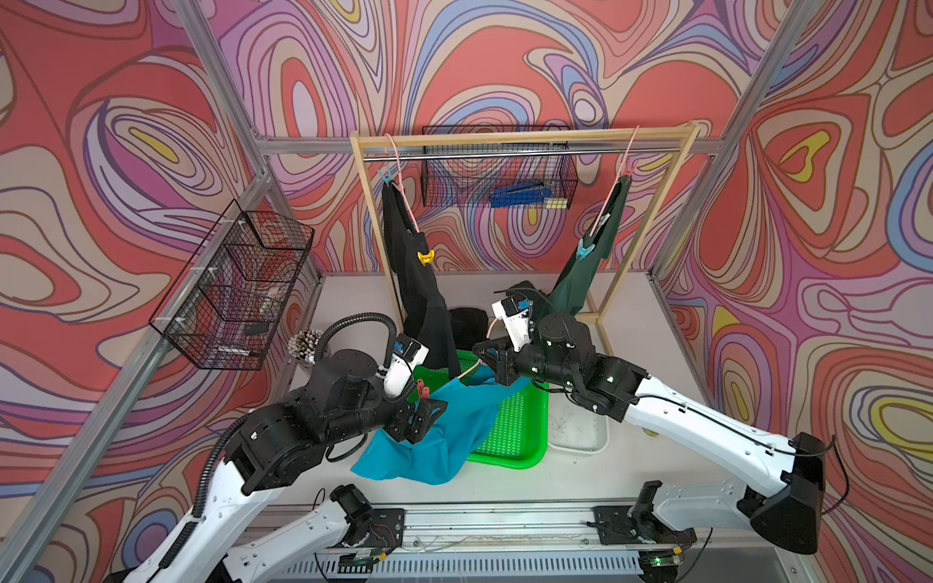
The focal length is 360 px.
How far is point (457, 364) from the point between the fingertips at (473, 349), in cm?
8.3
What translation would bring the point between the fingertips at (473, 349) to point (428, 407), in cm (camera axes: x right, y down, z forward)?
-6.6, 6.4, -16.9
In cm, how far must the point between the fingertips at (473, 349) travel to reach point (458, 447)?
23.7
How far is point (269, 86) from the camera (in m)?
0.82
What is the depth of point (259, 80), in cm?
81.0
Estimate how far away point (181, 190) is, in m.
0.69
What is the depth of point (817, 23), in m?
0.69
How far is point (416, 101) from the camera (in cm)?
85.8
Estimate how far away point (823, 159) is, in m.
0.67
